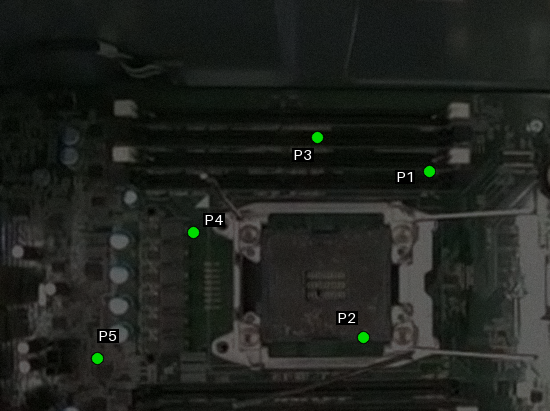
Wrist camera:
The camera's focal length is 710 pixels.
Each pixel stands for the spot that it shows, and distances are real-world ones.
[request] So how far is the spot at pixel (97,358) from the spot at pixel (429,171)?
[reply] The distance is about 6.8 in.
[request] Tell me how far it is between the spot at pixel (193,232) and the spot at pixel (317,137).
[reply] Close to 2.8 in.
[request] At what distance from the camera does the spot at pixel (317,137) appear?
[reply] Depth: 12.9 in.
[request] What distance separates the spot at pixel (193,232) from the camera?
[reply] Its depth is about 12.9 in.
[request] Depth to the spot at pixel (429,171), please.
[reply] Its depth is about 12.8 in.
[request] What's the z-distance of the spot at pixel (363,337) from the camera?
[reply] Close to 12.4 in.
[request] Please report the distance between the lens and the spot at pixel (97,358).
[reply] I'd say 12.8 in.
